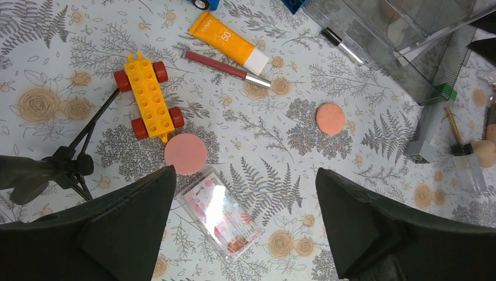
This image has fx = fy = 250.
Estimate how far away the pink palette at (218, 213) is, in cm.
34.4
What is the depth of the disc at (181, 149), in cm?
32.6
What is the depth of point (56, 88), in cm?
30.6
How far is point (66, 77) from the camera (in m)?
0.310
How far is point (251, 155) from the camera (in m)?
0.369
